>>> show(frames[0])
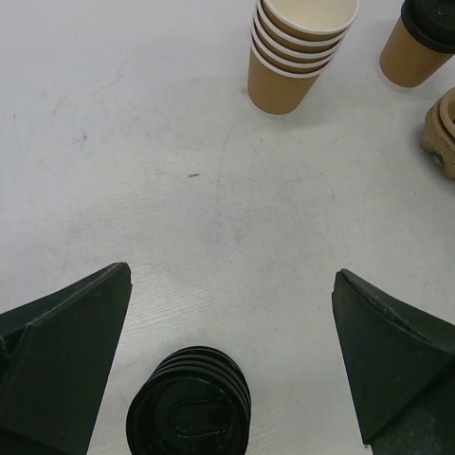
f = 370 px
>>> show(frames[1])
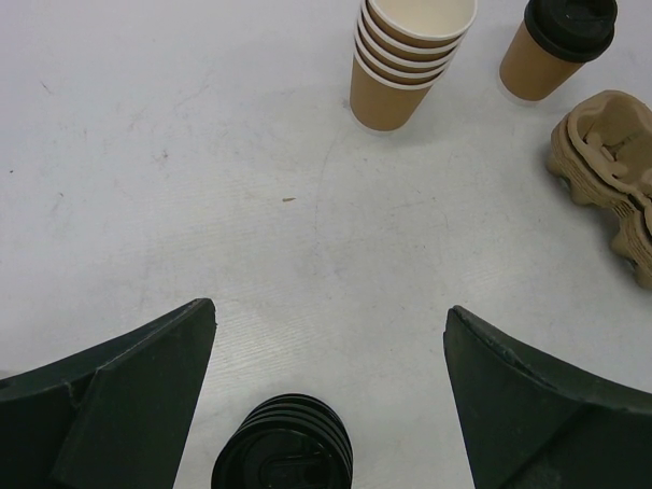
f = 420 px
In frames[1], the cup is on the right.
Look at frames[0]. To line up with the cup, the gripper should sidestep right.
